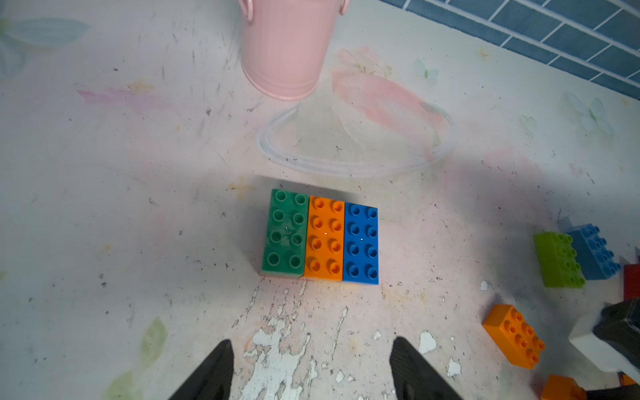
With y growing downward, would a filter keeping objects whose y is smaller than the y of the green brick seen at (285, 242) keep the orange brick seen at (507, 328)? no
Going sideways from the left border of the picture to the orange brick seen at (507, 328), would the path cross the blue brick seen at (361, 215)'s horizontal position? yes
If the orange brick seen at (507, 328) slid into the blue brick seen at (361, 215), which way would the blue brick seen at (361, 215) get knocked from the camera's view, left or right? left
